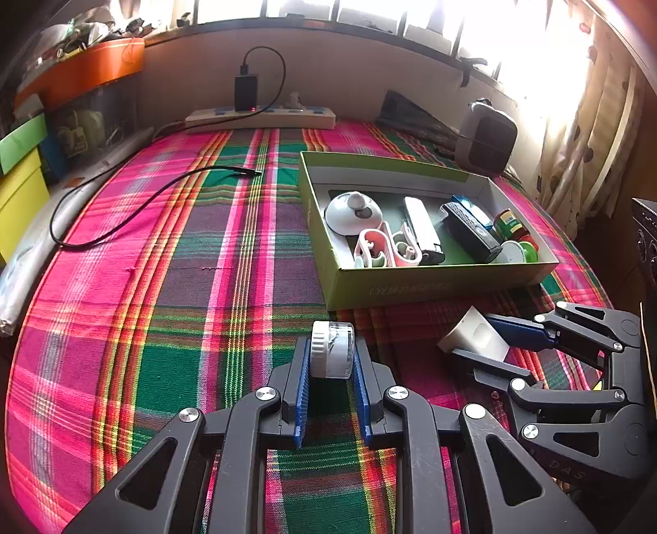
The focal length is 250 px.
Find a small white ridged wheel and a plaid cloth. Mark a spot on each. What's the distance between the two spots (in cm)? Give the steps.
Small white ridged wheel: pixel (331, 340), depth ≈ 10.8 cm
Plaid cloth: pixel (181, 312), depth ≈ 13.2 cm
Gap across the image ≈ 8.9 cm
Depth gap = 13.2 - 10.8 = 2.4 cm
Distance = √(gap across the image² + depth gap²) = √(8.9² + 2.4²) = 9.2 cm
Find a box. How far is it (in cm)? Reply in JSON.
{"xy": [325, 173], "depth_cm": 23.0}
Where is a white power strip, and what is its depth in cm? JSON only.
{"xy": [318, 117], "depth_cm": 36.3}
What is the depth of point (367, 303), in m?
0.149
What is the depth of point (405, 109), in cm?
43.3
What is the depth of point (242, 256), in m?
0.167
